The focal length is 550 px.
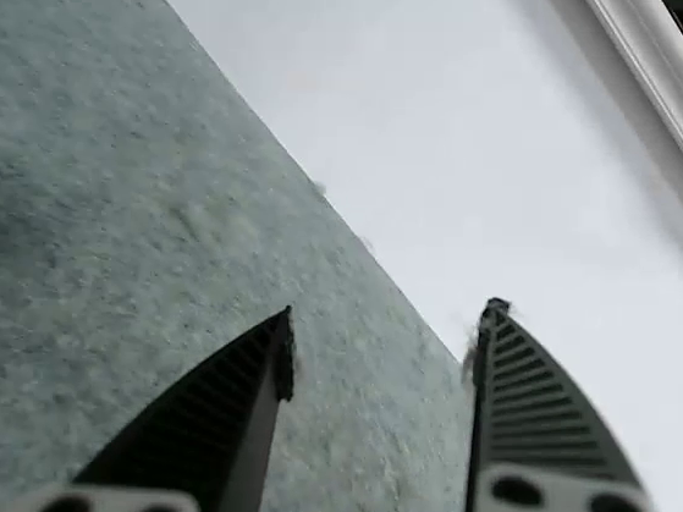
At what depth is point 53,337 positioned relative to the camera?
0.205 meters

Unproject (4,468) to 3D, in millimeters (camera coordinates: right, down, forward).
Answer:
(-105, 66, 170)

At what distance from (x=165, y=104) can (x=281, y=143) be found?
0.123 metres

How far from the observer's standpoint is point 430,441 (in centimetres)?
39.0

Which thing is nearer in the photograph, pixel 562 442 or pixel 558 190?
pixel 562 442

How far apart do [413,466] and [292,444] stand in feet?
0.367

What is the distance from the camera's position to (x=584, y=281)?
453 millimetres

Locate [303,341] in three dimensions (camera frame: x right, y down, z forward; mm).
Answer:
(-23, 52, 332)

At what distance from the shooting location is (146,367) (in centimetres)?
23.2

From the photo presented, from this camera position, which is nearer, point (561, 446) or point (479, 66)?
point (561, 446)

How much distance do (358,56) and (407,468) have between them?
11.46 inches

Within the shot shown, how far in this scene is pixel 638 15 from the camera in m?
0.349

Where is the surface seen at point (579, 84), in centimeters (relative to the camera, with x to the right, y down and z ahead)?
(16.7, -12.0, 39.2)

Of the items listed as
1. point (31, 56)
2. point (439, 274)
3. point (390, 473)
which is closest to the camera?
point (31, 56)

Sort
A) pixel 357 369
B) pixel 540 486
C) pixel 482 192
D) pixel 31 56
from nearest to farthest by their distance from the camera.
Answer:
pixel 540 486 < pixel 31 56 < pixel 357 369 < pixel 482 192

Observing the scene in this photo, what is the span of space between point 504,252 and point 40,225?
1.132ft

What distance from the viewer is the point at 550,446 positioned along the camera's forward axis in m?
0.084

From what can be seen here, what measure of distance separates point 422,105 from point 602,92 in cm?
12.5

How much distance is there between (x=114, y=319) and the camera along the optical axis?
9.13 inches

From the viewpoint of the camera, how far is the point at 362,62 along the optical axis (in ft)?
1.358

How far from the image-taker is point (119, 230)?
26.0cm

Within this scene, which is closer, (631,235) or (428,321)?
(631,235)

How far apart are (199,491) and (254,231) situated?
28.0cm
